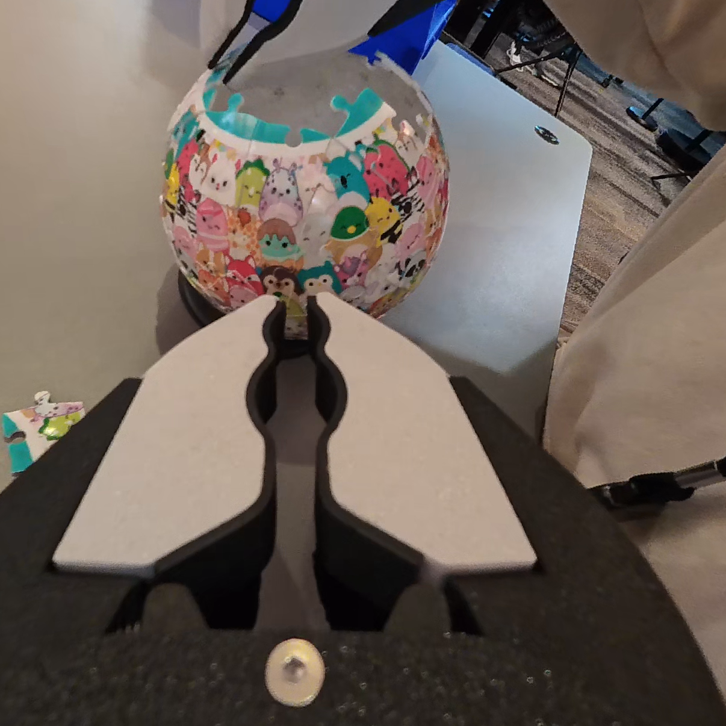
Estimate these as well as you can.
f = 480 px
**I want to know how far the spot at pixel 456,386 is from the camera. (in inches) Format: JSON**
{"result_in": 3.8}

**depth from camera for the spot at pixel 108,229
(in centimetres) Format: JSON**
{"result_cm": 24.2}

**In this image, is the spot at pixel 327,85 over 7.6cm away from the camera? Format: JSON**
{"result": true}

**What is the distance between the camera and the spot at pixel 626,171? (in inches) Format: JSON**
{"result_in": 111.7}

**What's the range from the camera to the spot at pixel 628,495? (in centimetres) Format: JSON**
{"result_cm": 19.5}

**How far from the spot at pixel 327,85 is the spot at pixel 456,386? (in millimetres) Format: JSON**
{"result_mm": 123}

